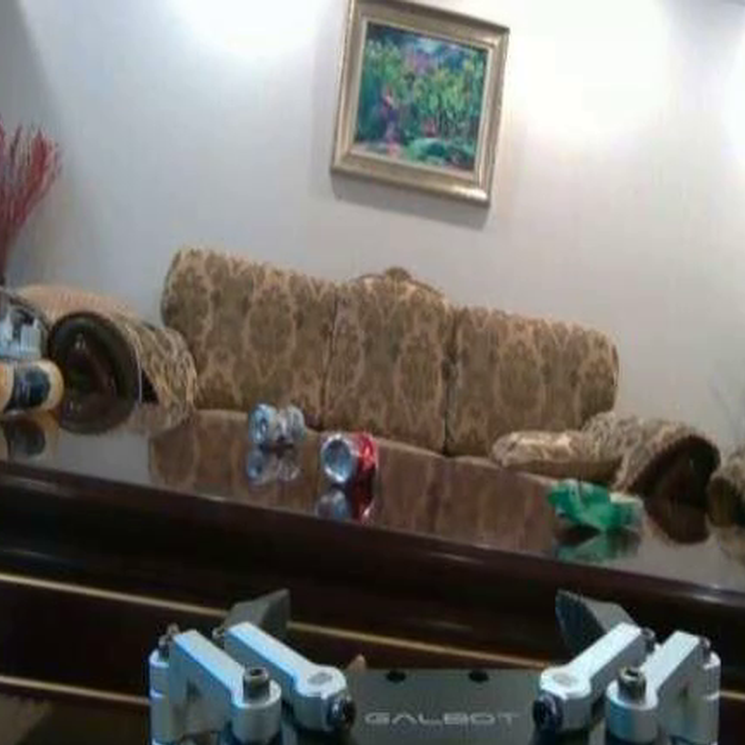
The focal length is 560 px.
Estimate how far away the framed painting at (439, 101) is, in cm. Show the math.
Physical span ≈ 79.0 cm
Endpoints: (340, 89), (501, 109)
Span in the image = √((501 − 340)² + (109 − 89)²) = 162 px
Distance from the camera = focal length × physical span / span in the image = 560 × 79.0 / 162 = 273.1 cm
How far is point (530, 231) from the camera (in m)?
2.801
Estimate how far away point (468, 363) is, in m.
2.485
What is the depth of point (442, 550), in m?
0.648
